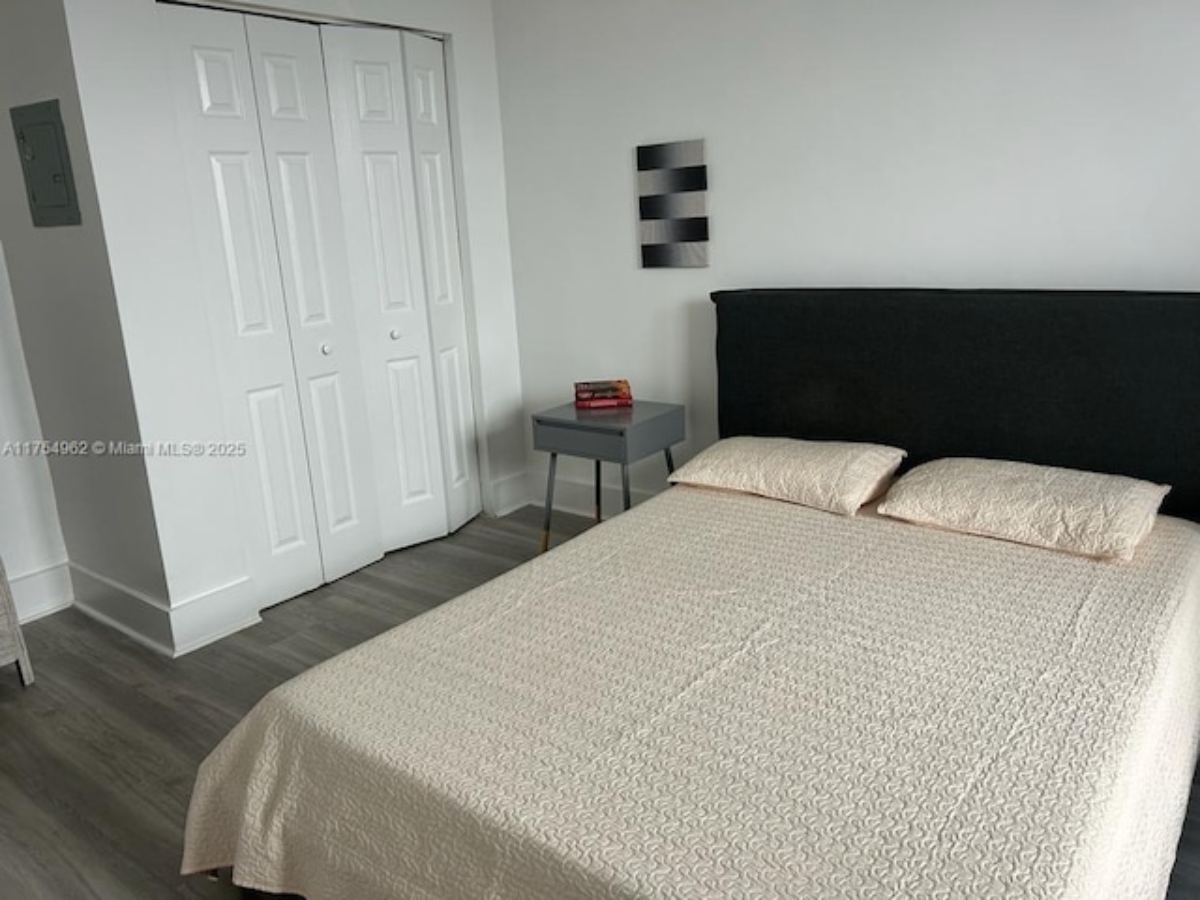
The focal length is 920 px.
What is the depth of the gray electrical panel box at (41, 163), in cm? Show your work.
Edge pixels: (33, 103), (59, 227)
Real span ≈ 38.3 cm
Span in pixels = √((59 − 33)² + (227 − 103)²) = 127 px
Depth = focal length × real span ÷ span in pixels = 920 × 38.3 ÷ 127 = 277.4 cm
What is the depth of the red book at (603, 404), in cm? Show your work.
Edge pixels: (575, 405), (633, 402)
Real span ≈ 22.0 cm
Span in pixels = √((633 − 575)² + (405 − 402)²) = 58 px
Depth = focal length × real span ÷ span in pixels = 920 × 22.0 ÷ 58 = 349.0 cm
